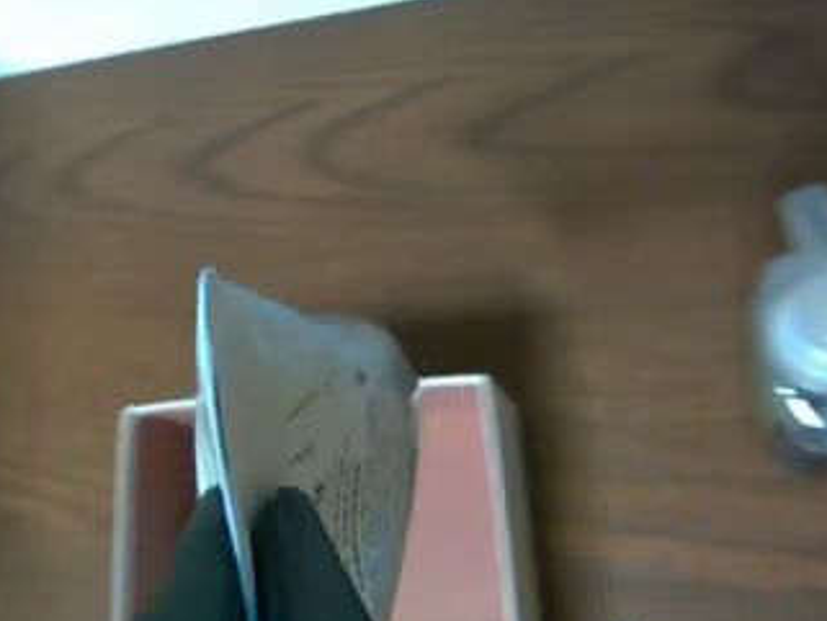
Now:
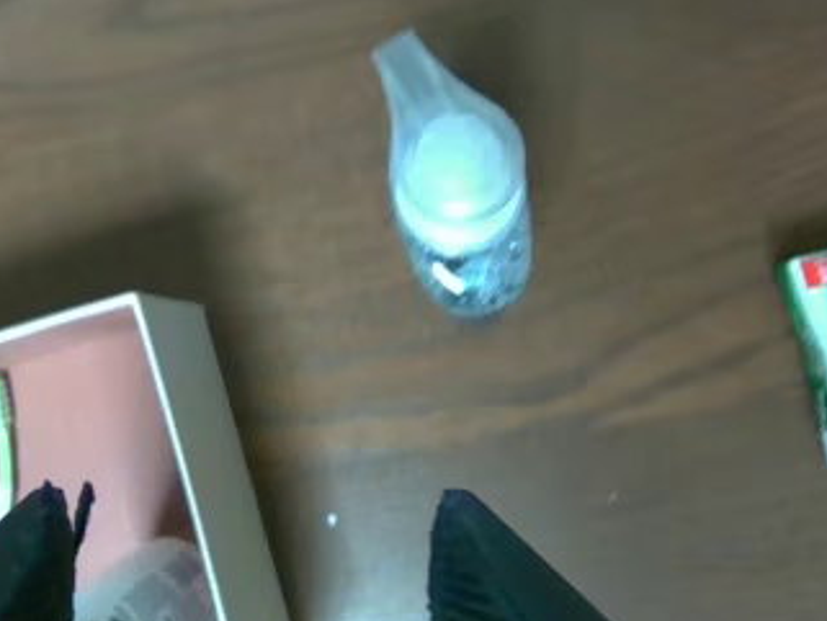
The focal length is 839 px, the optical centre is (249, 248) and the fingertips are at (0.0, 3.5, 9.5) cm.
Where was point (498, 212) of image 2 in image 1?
out of view
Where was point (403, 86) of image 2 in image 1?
[813, 226]
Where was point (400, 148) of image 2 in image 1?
[791, 282]
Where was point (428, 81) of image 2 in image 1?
out of view
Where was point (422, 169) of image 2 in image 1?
[818, 303]
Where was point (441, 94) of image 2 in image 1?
out of view
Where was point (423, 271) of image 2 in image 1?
[776, 404]
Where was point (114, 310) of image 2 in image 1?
[456, 387]
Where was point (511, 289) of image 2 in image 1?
out of view
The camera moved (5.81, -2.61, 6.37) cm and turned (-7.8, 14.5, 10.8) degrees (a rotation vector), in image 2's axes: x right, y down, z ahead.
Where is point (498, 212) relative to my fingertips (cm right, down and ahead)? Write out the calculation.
Match in image 1: out of view, so can't triangulate
Depth ≈ 23.8 cm
Right of the camera = (x - centre x) × depth / focal length = (498 - 249) × 23.8 / 839 = 7.1 cm
Down from the camera = (y - centre y) × depth / focal length = (212 - 248) × 23.8 / 839 = -1.0 cm
From the fingertips = (right, down, depth) - fingertips = (7.1, -1.0, 23.8) - (0.0, 3.5, 9.5) = (7.1, -4.5, 14.3) cm
Would the fingertips close on that exact spot? no
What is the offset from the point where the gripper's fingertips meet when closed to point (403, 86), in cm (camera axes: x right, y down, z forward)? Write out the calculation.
Match in image 1: (813, 226)
Lens distortion: small
With the camera's turn undone = (813, 226) rotated by (7.8, -14.5, -10.8) degrees = (531, 44)
Parallax in x = 531 - 403 = 128 px
Pixels from centre = 531 - 249 = 282 px
Depth = (focal length × move right - pixels from centre × move ahead) / parallax = (839 × 5.81 - 282 × 6.37) / 128 = (4874.59 - 1796.34) / 128 = 3078.25 / 128 = 24.0 cm
Right of the camera = (x - centre x) × depth / focal length = (403 - 249) × 24.0 / 839 = 4.4 cm
Down from the camera = (y - centre y) × depth / focal length = (86 - 248) × 24.0 / 839 = -4.6 cm
From the fingertips = (right, down, depth) - fingertips = (4.4, -4.6, 24.0) - (0.0, 3.5, 9.5) = (4.4, -8.1, 14.5) cm
Would the fingertips close on that exact spot? no
